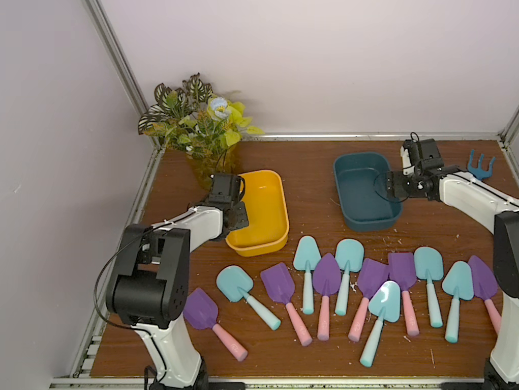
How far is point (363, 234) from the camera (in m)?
1.00
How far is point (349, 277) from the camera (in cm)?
91.1
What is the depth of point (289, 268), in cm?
94.0
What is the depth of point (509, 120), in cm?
120.8
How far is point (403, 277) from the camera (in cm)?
91.1
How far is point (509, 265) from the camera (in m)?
0.54
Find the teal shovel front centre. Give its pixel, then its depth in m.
(387, 294), 0.883 m
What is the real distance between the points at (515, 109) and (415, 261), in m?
0.62
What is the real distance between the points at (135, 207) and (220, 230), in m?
0.53
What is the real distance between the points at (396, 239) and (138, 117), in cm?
75.6
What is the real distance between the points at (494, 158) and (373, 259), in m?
0.54
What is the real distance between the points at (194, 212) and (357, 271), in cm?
45.1
